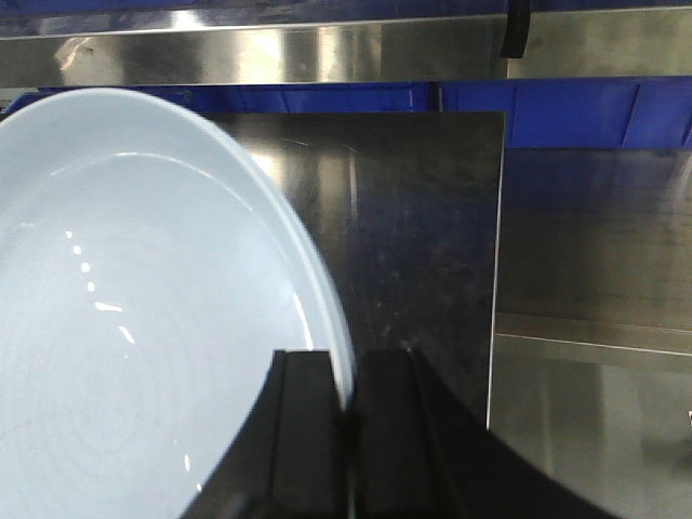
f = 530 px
the spot at (100, 209) depth value - 0.173 m
dist the spot at (464, 26) to the spot at (378, 292) - 0.227 m
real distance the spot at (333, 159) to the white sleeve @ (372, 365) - no white sleeve in view
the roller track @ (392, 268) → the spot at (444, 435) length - not in view
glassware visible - no
